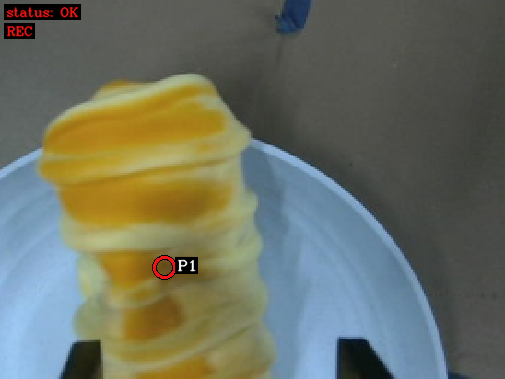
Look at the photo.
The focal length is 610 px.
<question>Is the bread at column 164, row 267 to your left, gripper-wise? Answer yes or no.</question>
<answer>Yes</answer>
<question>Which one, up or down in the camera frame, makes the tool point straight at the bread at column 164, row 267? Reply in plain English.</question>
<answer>Per the wrist feed, pointing the jaws at the bread at column 164, row 267 needs a move up.</answer>
